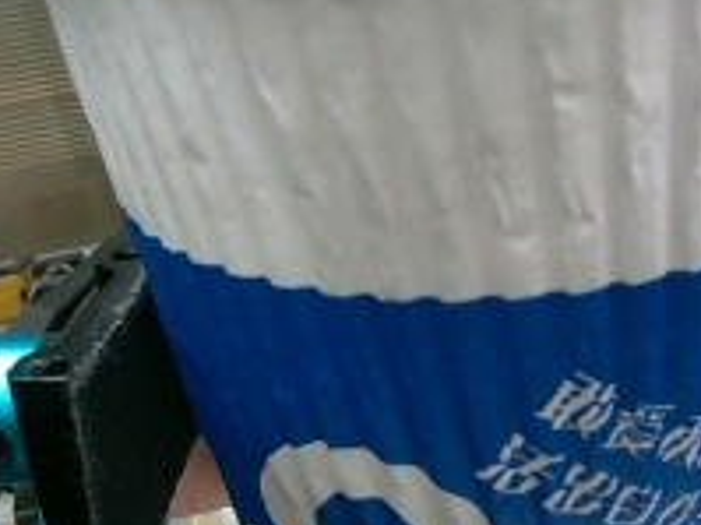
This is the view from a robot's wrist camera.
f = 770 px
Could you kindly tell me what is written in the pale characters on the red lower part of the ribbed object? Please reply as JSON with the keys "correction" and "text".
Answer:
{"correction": "The lower part is blue, not red.", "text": "The characters are Chinese and partly cut off; the visible ones seem to begin with 敢爱 and 活出自."}
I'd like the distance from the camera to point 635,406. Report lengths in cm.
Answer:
6.7 cm, roughly.
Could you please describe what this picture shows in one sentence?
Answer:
The picture is a slightly blurry close-up of a ribbed, cup-like object in white and blue with pale Chinese characters on it, next to a black gripper-like part at the left edge.
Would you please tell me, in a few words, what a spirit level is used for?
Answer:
Checking whether surfaces are level
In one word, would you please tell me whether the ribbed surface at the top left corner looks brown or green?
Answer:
Brown
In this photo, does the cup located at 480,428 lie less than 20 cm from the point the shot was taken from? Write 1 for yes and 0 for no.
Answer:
1
